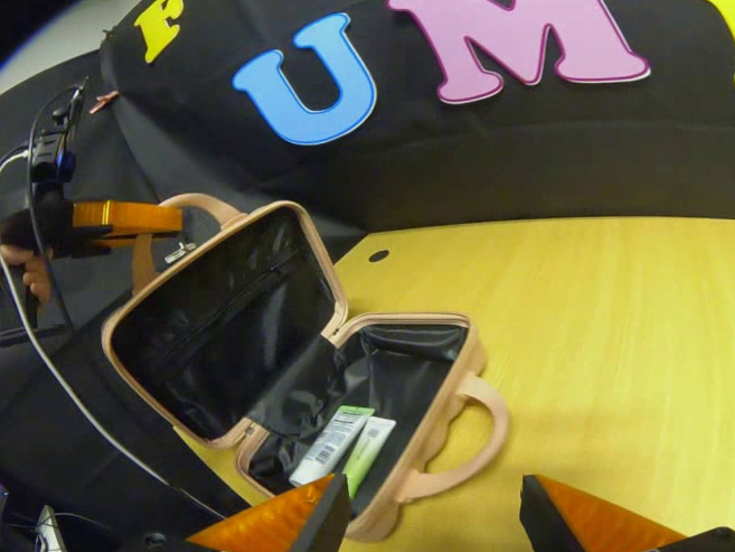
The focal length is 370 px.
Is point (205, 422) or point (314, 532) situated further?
point (205, 422)

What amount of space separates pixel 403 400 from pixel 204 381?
249mm

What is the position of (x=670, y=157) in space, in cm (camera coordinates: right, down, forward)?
(49.8, -26.4, 42.1)

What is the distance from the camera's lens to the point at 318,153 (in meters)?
0.806

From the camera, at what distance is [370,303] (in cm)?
70.7

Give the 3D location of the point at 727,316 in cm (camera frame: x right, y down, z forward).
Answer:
(46.4, 3.6, 28.6)

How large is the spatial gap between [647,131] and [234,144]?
934 millimetres

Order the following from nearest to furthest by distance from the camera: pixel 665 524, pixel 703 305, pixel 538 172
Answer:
pixel 665 524
pixel 703 305
pixel 538 172

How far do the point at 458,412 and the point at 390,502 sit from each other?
0.141m

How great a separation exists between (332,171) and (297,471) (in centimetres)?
72.6

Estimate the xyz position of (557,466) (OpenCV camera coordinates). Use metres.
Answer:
(0.181, 0.206, 0.264)

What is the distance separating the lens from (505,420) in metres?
0.310

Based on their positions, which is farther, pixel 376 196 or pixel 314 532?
pixel 376 196

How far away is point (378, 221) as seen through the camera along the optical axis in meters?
0.919

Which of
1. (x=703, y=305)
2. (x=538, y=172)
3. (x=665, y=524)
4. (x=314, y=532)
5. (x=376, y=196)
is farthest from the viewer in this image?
(x=376, y=196)

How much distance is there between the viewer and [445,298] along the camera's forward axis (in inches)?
24.30

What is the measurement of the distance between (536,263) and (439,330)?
10.87 inches

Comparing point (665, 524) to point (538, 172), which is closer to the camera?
point (665, 524)

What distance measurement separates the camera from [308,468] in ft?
1.127

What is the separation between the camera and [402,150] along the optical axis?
2.323 ft

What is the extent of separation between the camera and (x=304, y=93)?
67.5 cm

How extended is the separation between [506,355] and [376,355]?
7.53 inches

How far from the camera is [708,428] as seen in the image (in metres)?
0.198
